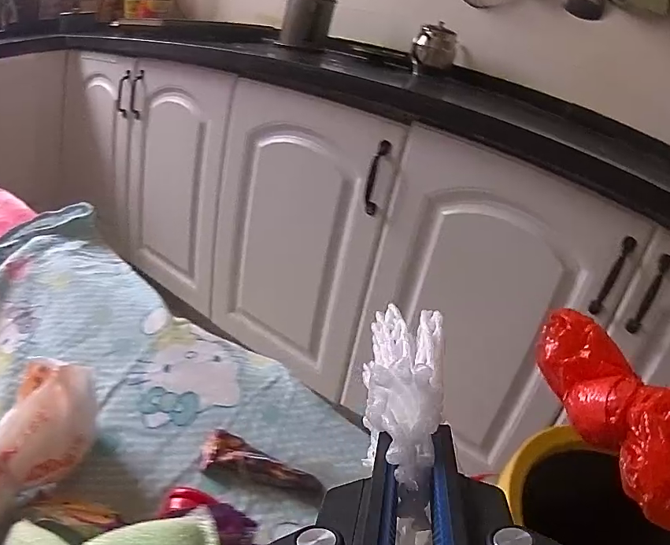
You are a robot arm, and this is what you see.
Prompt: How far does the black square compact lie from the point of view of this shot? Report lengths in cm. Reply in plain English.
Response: I can't find the black square compact in this picture.

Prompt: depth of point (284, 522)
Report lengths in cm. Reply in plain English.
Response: Depth: 25.9 cm.

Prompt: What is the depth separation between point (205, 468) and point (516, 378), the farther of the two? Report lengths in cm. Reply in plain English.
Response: By about 46.5 cm.

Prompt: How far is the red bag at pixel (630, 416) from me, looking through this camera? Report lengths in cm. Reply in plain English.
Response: 17.8 cm.

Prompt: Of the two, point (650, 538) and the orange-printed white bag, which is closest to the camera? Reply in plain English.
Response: The nearer one is the orange-printed white bag.

